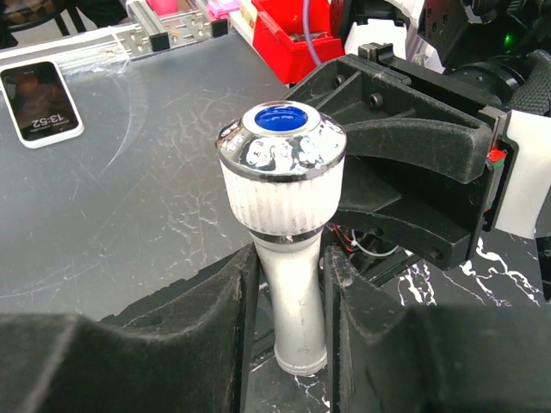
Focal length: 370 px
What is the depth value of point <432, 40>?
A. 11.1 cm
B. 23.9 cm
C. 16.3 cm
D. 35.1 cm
B. 23.9 cm
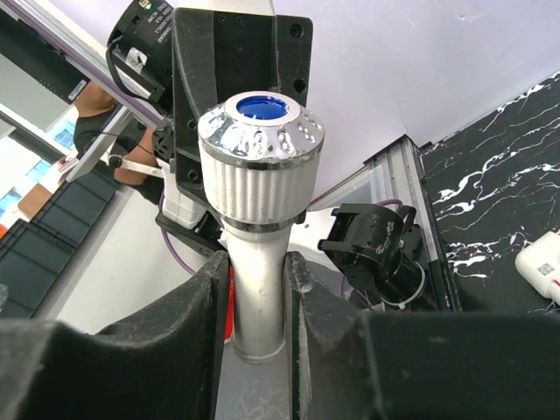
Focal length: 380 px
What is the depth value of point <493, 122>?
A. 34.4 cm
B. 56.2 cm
B. 56.2 cm
